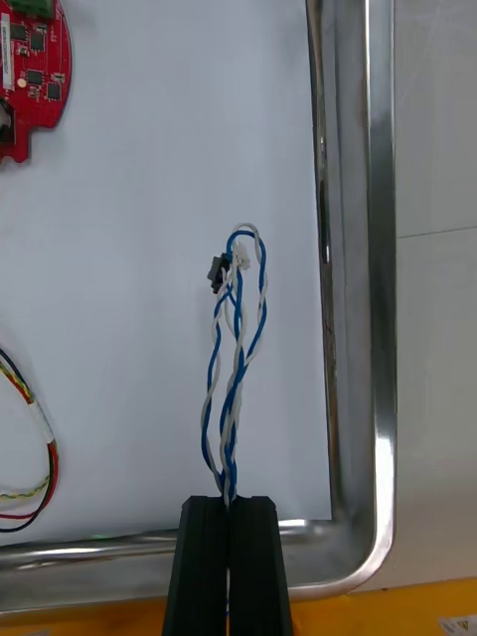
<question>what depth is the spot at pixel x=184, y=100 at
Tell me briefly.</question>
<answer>It's 0.170 m away.</answer>
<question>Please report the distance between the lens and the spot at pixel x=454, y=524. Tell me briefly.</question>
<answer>0.226 m, roughly.</answer>
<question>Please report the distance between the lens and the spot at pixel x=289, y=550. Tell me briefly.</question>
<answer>Its depth is about 0.208 m.</answer>
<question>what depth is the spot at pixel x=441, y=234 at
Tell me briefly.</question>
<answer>0.188 m or so.</answer>
